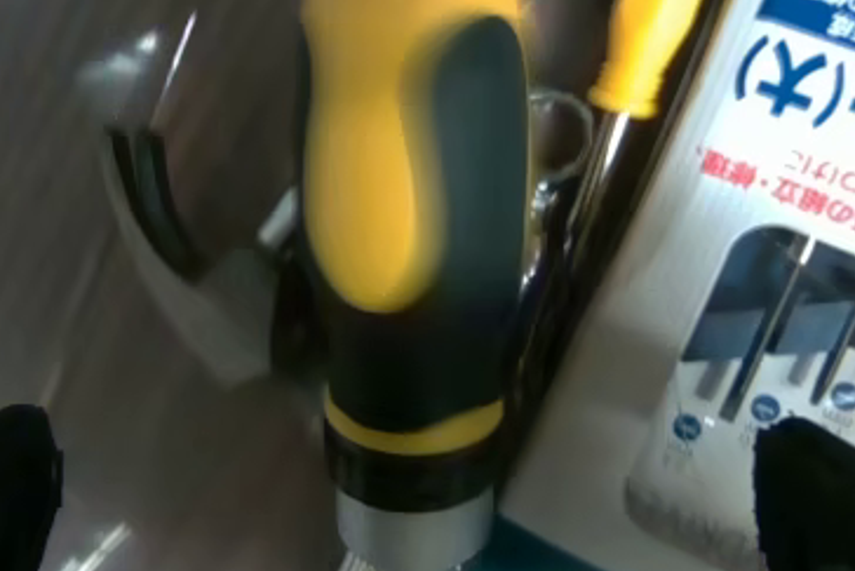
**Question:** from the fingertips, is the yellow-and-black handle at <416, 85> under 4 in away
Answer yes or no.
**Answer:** Yes

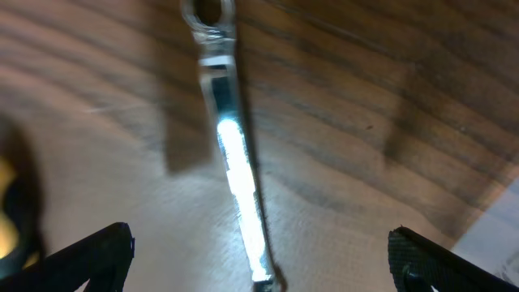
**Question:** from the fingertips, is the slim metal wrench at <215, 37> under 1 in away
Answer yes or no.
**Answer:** No

